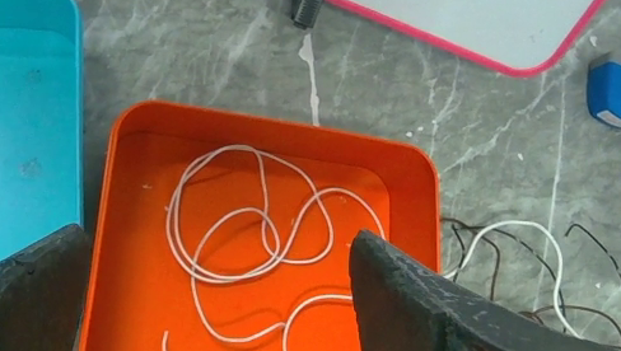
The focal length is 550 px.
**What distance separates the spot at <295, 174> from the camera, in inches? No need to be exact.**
14 in

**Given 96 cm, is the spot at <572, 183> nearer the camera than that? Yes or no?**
Yes

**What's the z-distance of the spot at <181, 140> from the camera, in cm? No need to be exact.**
33 cm

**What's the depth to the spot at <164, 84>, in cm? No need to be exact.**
33 cm

